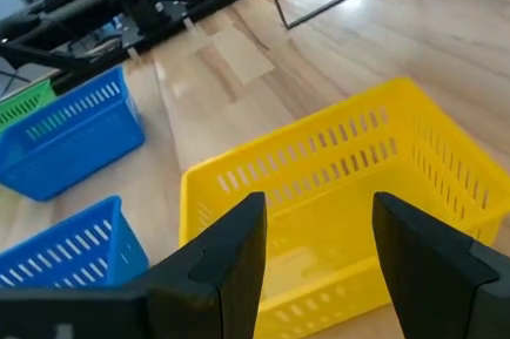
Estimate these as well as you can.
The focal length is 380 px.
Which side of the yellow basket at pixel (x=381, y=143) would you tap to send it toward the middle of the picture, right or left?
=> right
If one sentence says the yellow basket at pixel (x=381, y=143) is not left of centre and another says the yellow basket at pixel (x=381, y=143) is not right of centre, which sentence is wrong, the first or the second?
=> the second
